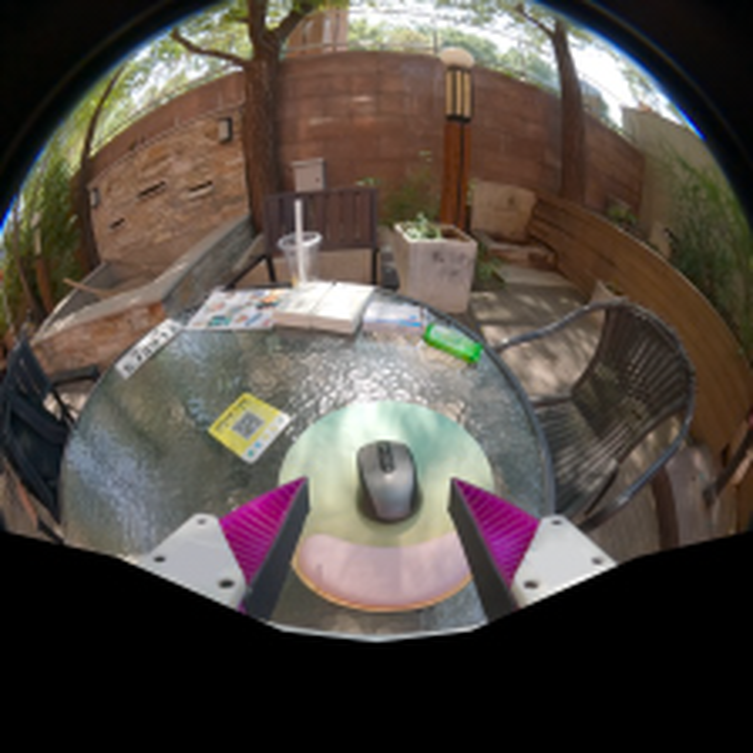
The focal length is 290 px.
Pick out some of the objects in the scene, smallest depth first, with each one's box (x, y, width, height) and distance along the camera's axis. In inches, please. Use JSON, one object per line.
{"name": "gray computer mouse", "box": [356, 440, 64, 81], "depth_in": 10.1}
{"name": "round mouse pad", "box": [279, 400, 215, 148], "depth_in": 12.5}
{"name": "yellow QR code card", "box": [208, 393, 81, 71], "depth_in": 13.6}
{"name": "green plastic object", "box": [424, 323, 60, 40], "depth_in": 18.0}
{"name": "white book", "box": [309, 282, 64, 51], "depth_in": 19.0}
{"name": "white book", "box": [363, 303, 61, 30], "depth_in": 19.0}
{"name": "white book", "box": [272, 282, 61, 47], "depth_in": 19.2}
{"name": "clear plastic cup", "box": [279, 232, 44, 54], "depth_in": 21.3}
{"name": "white book", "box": [188, 289, 98, 40], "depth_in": 21.7}
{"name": "wooden bench", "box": [229, 185, 151, 104], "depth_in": 42.2}
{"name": "white square planter", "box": [393, 222, 84, 91], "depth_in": 66.3}
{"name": "white square planter", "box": [588, 279, 37, 47], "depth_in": 71.6}

